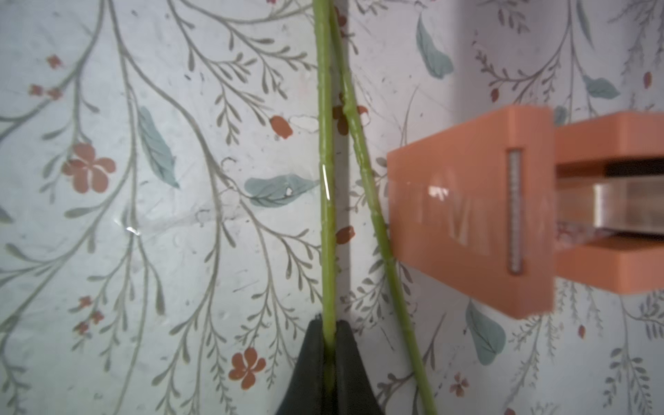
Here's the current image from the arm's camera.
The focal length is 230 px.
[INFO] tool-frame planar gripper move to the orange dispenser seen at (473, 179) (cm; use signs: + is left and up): (-3.5, 6.7)
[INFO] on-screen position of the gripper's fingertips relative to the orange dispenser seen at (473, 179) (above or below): below
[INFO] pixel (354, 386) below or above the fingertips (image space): below
